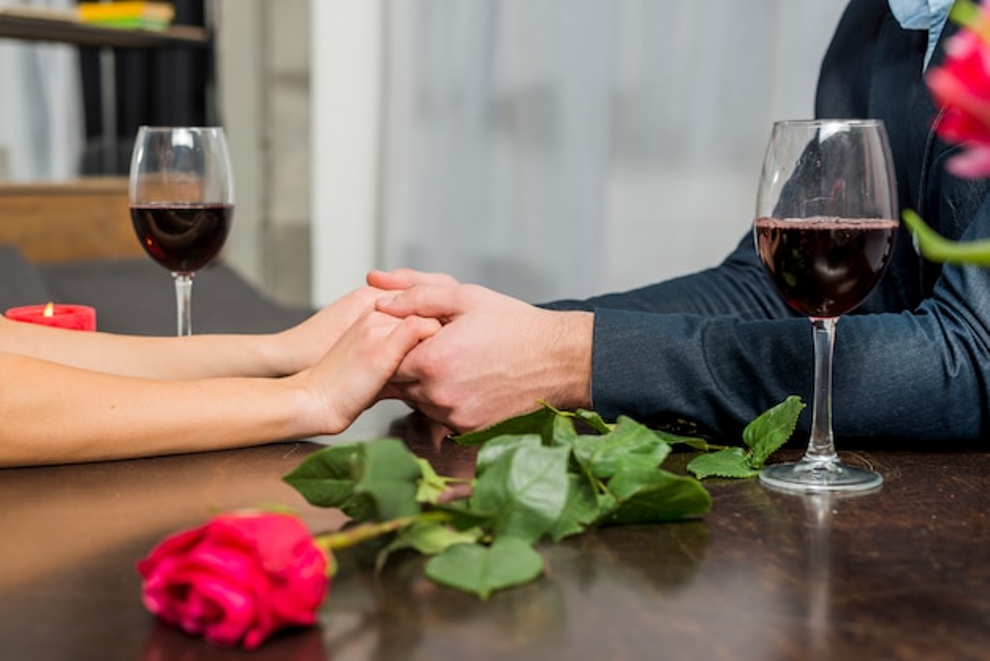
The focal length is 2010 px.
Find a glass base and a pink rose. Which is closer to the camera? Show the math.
Glass base: pixel (819, 476), depth ≈ 117.5 cm
Pink rose: pixel (238, 577), depth ≈ 88.4 cm
Depths: 88.4 < 117.5
Closer to the camera: pink rose
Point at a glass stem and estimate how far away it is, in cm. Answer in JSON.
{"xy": [823, 392], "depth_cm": 119.0}
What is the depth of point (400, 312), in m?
1.399
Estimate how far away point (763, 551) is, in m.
1.038
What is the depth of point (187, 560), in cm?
89.5
